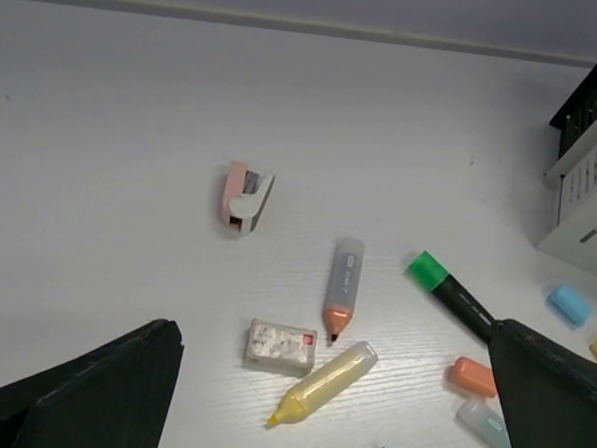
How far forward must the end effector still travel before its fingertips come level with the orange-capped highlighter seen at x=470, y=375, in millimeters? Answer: 128 millimeters.
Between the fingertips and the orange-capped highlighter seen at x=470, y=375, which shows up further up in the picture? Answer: The fingertips.
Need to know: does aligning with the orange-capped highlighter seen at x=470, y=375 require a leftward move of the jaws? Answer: No.
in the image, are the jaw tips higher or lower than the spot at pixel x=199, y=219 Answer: Lower.
